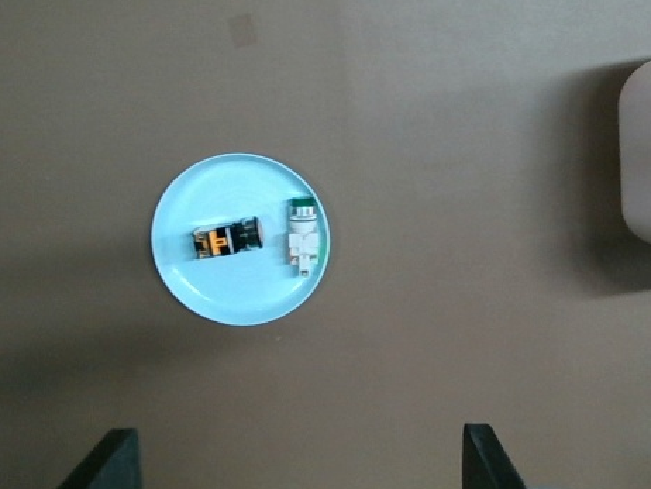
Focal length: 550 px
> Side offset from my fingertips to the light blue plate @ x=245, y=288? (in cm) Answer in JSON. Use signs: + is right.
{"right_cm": -9}
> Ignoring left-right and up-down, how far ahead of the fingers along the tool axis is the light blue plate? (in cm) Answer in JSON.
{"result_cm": 43}
